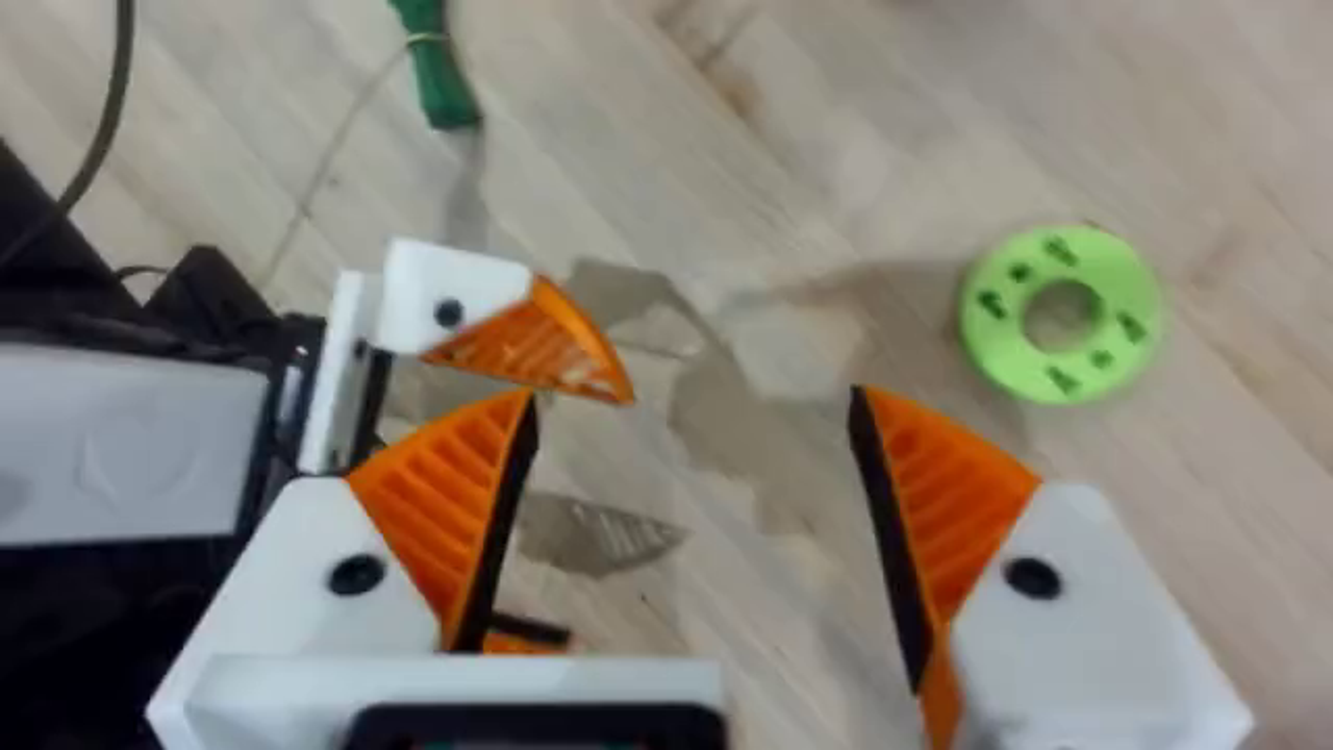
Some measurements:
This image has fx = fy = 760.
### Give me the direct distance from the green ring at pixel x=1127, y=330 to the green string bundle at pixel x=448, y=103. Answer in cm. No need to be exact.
37 cm

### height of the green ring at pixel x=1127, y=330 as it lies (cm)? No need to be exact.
2 cm

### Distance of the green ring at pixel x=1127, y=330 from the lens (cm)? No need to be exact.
36 cm

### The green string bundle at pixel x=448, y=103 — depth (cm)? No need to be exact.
42 cm

